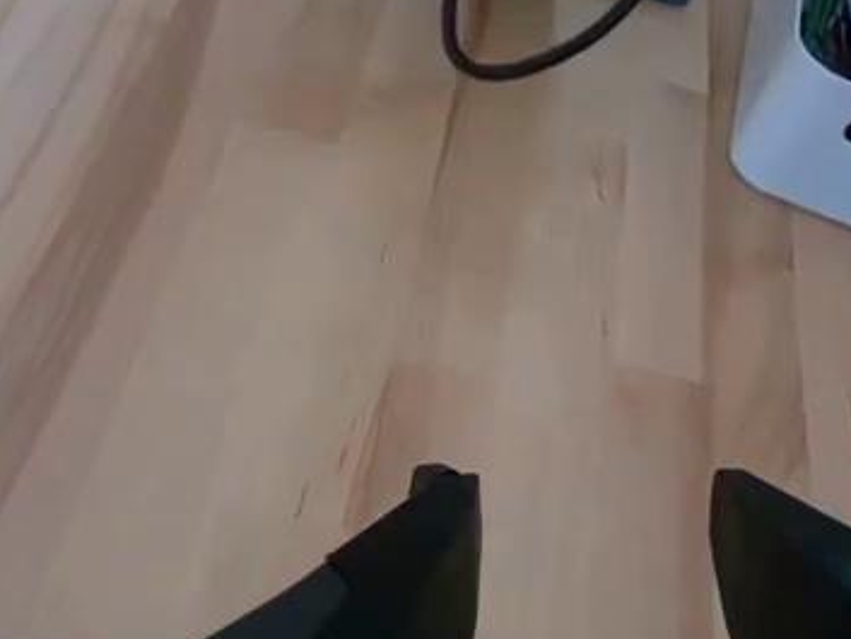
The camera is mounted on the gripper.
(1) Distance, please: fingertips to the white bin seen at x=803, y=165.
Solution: 13.6 inches
